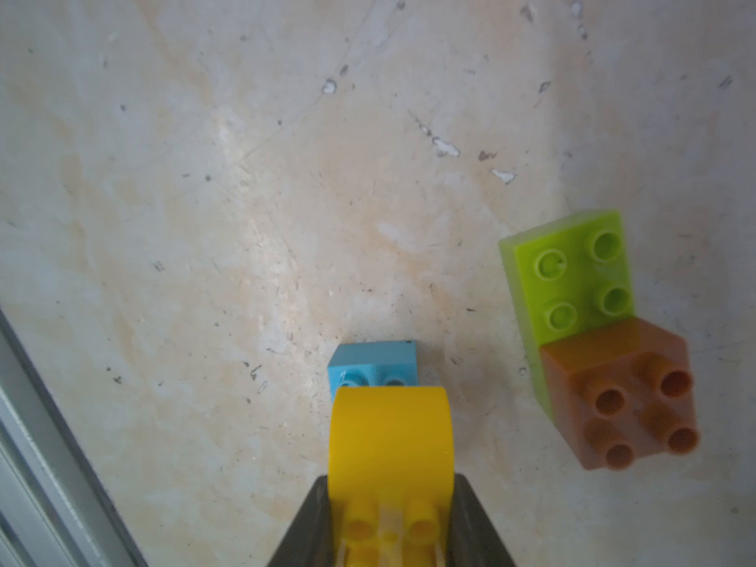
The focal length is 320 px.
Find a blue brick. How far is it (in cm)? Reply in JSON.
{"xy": [363, 363], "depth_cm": 11.2}
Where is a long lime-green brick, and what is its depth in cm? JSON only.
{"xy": [564, 261], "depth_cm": 9.5}
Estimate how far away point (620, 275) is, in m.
0.098
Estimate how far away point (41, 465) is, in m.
0.149
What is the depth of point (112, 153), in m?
0.116
